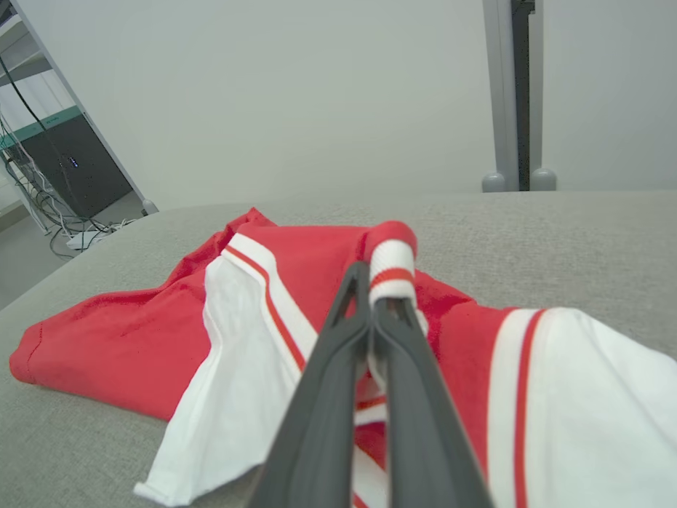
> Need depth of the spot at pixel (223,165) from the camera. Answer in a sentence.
The spot at pixel (223,165) is at a depth of 85.8 cm.
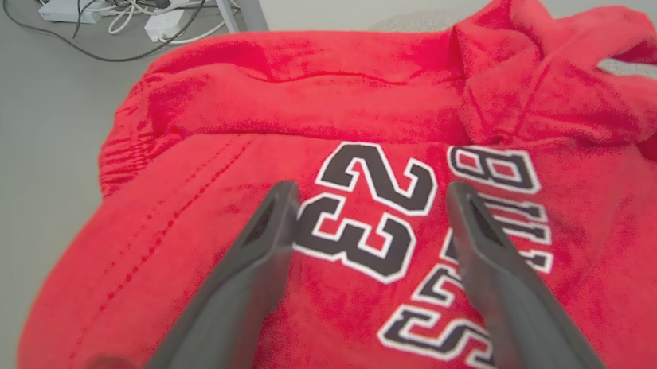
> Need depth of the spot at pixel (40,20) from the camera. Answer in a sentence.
The spot at pixel (40,20) is at a depth of 149.1 cm.
